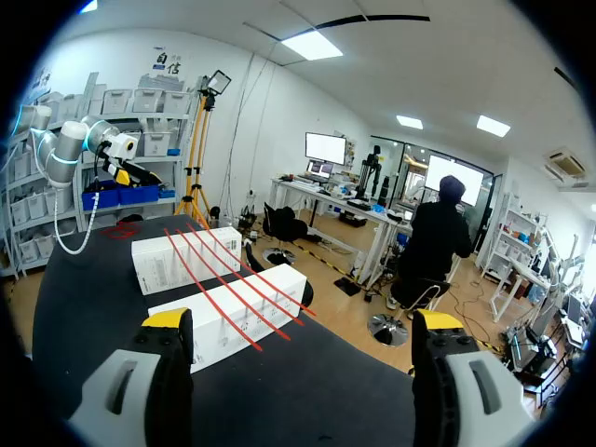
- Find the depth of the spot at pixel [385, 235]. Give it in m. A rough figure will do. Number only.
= 1.79
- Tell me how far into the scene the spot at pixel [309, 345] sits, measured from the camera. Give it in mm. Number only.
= 329
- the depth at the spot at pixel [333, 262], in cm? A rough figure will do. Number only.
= 232
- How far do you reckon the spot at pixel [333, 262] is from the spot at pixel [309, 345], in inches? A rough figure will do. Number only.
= 80
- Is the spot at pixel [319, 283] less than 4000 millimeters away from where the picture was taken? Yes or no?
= yes
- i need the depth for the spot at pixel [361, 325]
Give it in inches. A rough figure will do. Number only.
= 54
